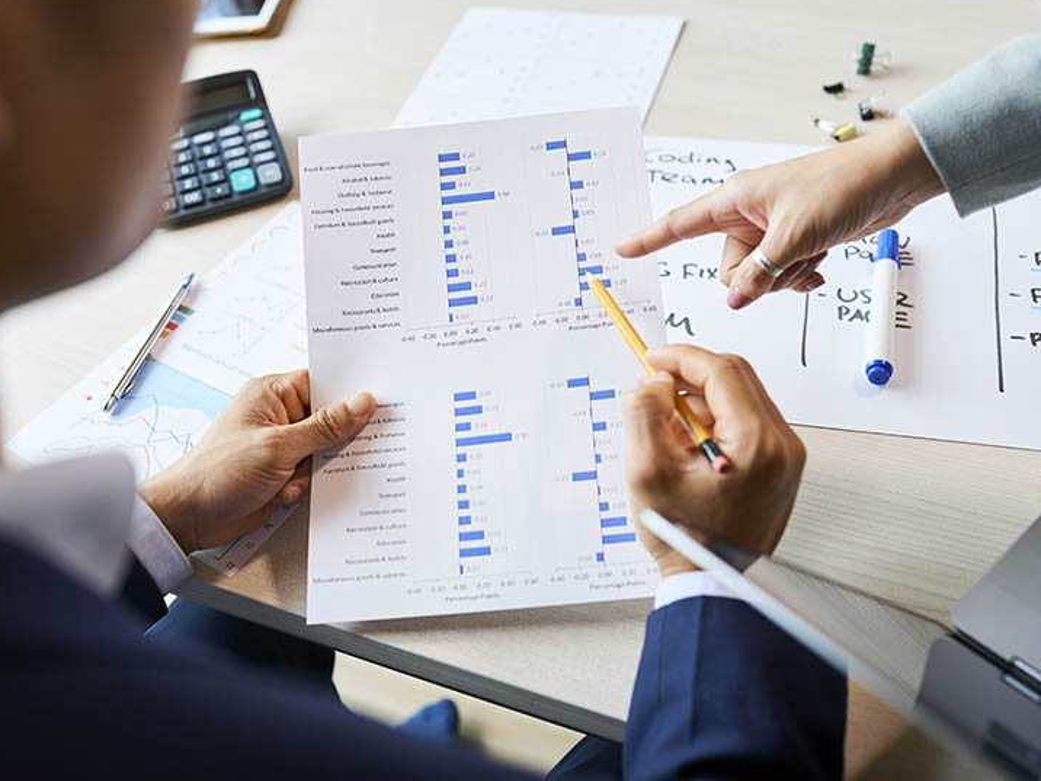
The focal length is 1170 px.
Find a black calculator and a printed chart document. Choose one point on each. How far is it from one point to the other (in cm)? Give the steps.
Black calculator: pixel (224, 151), depth ≈ 92.7 cm
Printed chart document: pixel (474, 362), depth ≈ 71.6 cm
Gap across the image ≈ 26.7 cm
Depth gap = 92.7 − 71.6 = 21.1 cm
Total distance = √(gap across the image² + depth gap²) = √(26.7² + 21.1²) = 34.0 cm
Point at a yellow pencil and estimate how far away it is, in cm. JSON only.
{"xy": [640, 355], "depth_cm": 68.7}
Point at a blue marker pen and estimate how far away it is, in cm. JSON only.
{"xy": [883, 310], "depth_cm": 74.0}
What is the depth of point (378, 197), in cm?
75.1
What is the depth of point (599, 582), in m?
0.657
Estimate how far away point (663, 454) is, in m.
0.625
